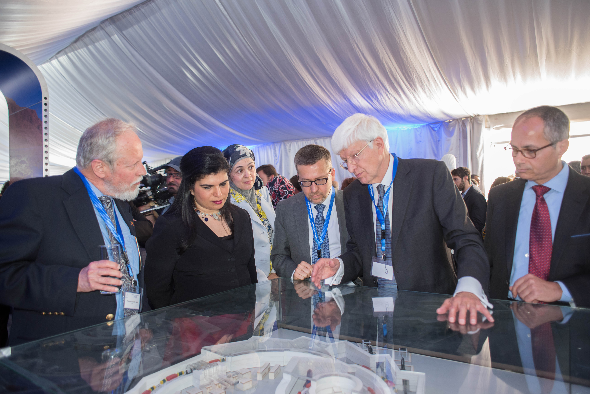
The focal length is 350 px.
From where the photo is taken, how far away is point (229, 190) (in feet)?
6.59

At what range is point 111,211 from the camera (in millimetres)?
1605

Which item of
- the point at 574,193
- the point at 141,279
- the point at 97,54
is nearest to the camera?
the point at 574,193

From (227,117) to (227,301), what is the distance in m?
7.38

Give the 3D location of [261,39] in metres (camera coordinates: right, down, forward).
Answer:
(-0.53, -2.43, 5.36)

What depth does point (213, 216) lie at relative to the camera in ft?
6.57

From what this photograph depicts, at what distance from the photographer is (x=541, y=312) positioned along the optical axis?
3.48 feet

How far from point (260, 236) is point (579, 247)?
1.76m

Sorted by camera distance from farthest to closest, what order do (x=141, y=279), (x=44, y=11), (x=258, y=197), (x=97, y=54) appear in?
(x=97, y=54) > (x=44, y=11) > (x=258, y=197) > (x=141, y=279)

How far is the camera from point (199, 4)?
4.86m

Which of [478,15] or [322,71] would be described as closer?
[478,15]

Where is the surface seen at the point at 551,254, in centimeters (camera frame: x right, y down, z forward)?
(105, 24, 142)

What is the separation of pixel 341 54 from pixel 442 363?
5250 millimetres

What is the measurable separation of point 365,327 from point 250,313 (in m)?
0.41

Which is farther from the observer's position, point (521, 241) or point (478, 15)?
point (478, 15)

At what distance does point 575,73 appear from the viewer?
5.27 m

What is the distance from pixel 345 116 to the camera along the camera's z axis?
740 cm

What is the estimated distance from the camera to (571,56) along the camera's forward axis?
4816mm

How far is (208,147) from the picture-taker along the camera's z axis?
1934 millimetres

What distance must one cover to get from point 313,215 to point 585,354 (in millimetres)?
1550

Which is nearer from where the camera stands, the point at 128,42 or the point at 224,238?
the point at 224,238

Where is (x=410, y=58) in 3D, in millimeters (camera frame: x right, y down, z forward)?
(1718, -2062, 5172)

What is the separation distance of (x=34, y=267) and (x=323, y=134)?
8.30 m
